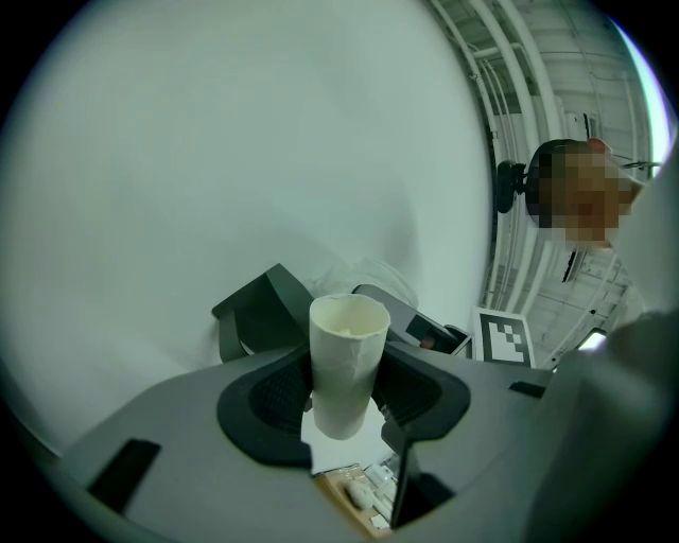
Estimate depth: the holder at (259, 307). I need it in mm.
Maybe 174mm.
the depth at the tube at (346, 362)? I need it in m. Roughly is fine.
It's about 0.07m away.
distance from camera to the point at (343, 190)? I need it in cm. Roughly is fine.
Close to 21cm.
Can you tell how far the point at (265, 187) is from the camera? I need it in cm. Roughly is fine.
Roughly 16cm.
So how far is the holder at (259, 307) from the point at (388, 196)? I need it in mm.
269mm or so.
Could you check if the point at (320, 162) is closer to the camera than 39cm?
yes
